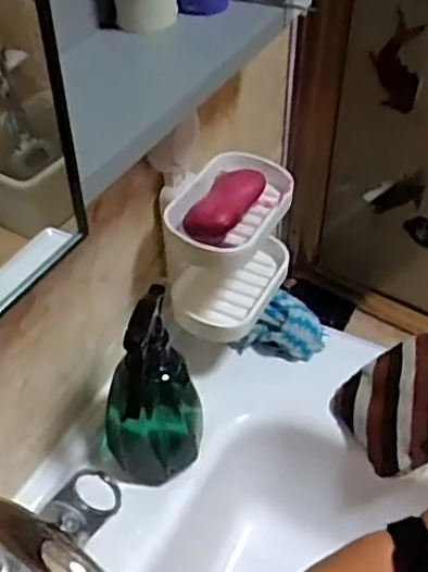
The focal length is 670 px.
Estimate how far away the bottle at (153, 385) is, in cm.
56.6
